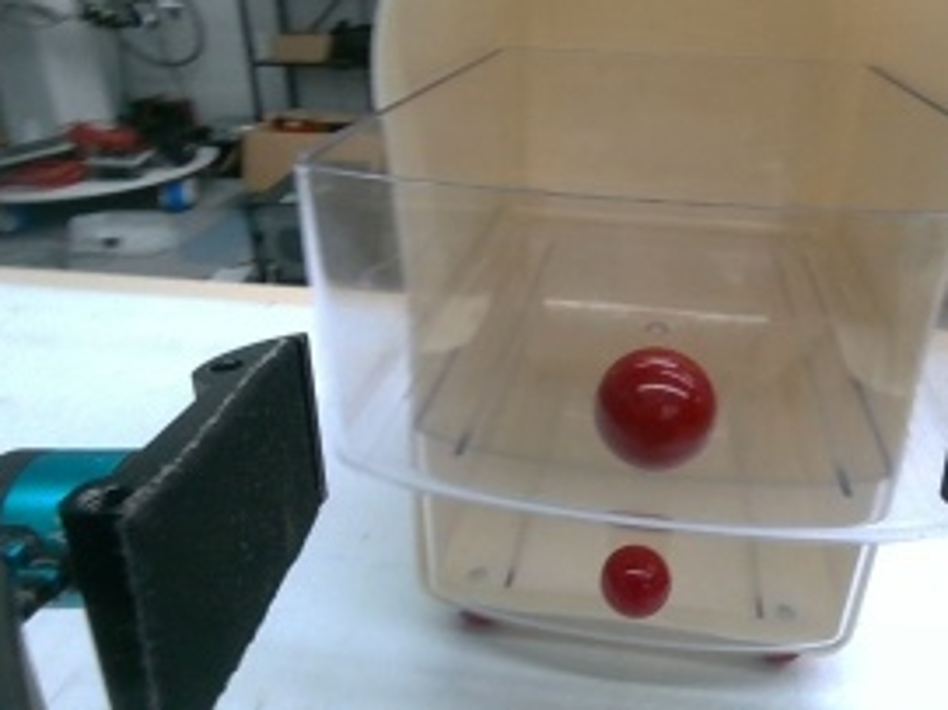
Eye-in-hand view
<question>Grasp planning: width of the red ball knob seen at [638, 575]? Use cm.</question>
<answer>1.6 centimeters</answer>
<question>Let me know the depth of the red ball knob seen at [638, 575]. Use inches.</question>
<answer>7.3 inches</answer>
